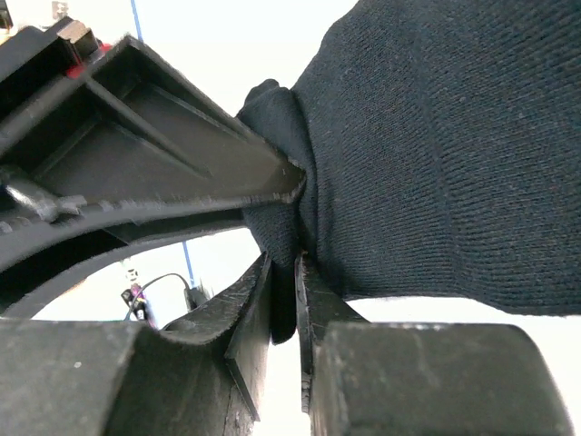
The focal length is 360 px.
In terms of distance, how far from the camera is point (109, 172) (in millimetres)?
118

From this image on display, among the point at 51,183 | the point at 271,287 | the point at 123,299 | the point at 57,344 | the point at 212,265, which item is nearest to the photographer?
the point at 57,344

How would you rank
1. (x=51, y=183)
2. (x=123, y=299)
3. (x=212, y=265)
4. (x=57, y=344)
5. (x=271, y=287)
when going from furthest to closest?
(x=123, y=299) → (x=212, y=265) → (x=271, y=287) → (x=51, y=183) → (x=57, y=344)

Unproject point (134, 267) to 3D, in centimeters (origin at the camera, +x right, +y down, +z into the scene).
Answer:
(-35.3, 11.1, 76.9)

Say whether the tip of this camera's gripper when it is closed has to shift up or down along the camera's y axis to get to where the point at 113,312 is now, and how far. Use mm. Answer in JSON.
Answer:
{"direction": "down", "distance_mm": 194}

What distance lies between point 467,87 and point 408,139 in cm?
2.2

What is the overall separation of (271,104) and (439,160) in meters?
0.075

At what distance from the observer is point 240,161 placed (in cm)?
13.0

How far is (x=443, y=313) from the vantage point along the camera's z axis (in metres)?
0.117

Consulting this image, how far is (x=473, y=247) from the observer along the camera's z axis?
9.0 centimetres

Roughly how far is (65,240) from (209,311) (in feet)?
0.295

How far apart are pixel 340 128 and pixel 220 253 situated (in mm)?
179

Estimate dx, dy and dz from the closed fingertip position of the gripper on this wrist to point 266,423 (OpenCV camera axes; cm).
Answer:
(-2.0, 14.8, 13.5)

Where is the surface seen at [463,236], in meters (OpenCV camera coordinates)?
(0.043, 0.005, 0.092)

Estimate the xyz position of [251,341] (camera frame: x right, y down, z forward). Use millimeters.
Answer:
(-11, 30, 86)

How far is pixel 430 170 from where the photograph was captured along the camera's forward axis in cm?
9.8

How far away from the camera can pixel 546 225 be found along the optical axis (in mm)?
76

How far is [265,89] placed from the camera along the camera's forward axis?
6.07 inches

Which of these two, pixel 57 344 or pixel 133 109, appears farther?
pixel 133 109

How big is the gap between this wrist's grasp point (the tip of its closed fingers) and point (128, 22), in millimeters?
308

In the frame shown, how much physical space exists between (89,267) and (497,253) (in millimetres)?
147

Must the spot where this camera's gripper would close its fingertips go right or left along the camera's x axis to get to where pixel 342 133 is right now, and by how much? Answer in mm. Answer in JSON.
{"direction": "right", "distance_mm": 21}

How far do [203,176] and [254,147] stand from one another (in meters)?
0.022

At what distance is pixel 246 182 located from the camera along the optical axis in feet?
0.419

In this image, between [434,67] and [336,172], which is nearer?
[434,67]

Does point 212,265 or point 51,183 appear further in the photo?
point 212,265

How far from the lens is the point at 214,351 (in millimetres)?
54
